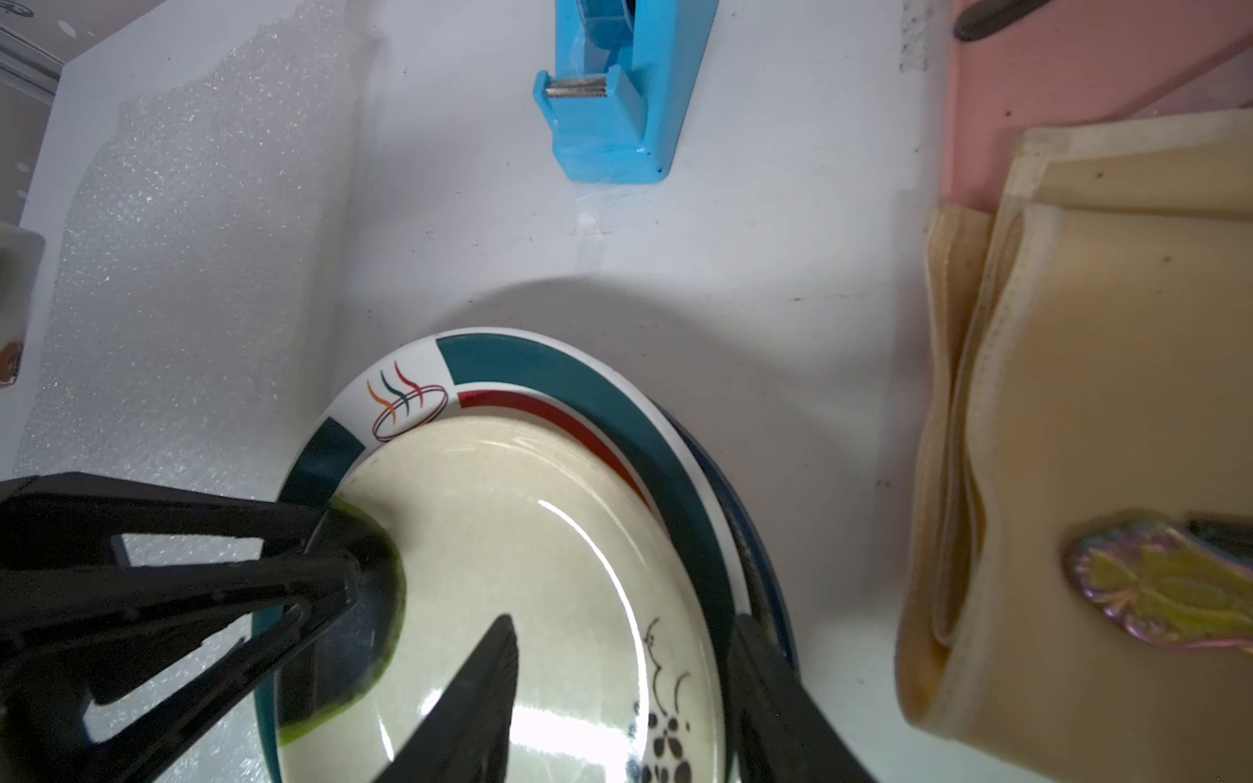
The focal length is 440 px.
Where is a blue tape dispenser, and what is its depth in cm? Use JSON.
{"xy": [615, 96], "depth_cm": 15.0}
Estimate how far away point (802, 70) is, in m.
0.169
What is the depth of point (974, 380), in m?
0.118
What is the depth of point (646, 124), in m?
0.167
